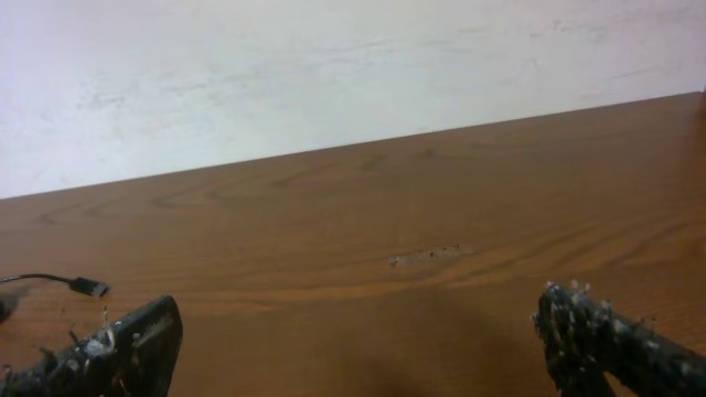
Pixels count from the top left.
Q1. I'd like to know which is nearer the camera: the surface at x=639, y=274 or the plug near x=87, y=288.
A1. surface at x=639, y=274

